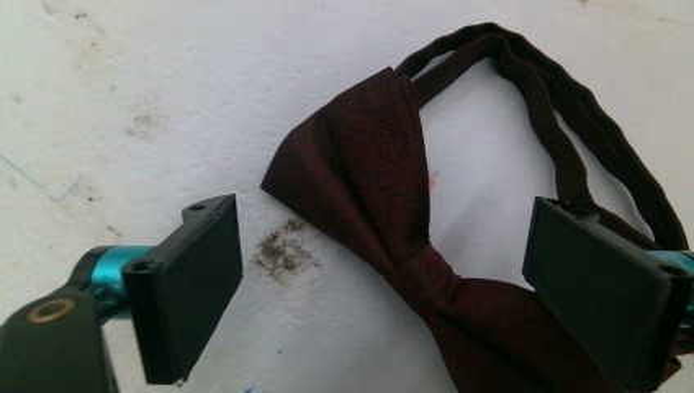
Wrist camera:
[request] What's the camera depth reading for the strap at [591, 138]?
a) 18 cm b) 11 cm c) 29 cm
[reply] b
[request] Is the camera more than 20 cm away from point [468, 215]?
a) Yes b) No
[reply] b
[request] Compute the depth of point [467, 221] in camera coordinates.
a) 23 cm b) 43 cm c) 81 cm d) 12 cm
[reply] d
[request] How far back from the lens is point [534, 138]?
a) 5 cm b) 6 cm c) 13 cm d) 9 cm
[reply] c
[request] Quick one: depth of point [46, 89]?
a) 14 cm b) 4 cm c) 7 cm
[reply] a
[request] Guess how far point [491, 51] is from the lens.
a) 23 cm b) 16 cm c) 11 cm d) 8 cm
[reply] c
